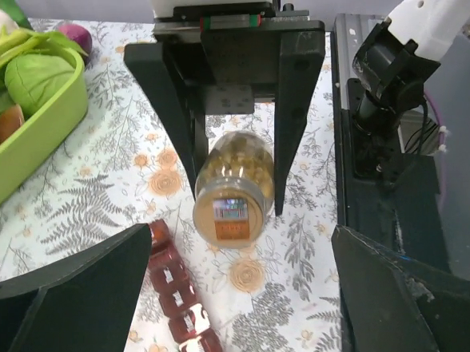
Identify whether the dark red pill-organizer strip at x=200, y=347 is left or right of the gripper in the image. Answer in a sentence. Answer: For the dark red pill-organizer strip, it's left.
How much distance separates the camera from the jar at x=233, y=189? (in centimeters) Tell me briefly. Answer: Depth: 16 cm.
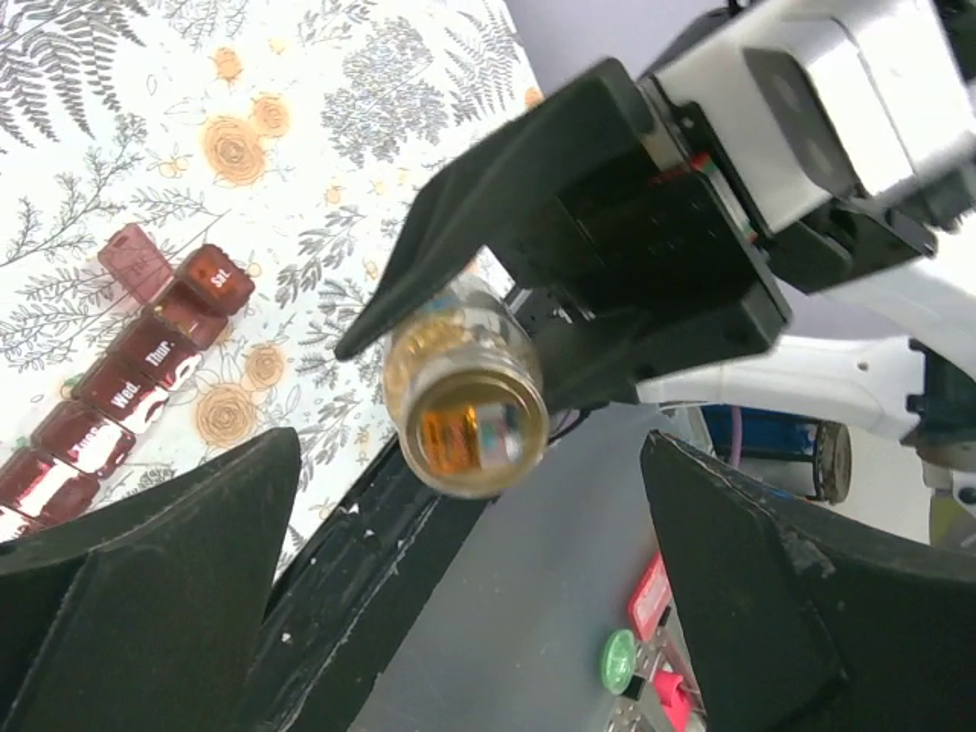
Identify whether the dark red pill organizer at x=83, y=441 is left or right of the gripper in the image. Answer in a sentence. Answer: For the dark red pill organizer, it's left.
How much distance separates the camera from the bottle at x=462, y=374? (in centimeters) Tell me briefly. Answer: Depth: 15 cm.
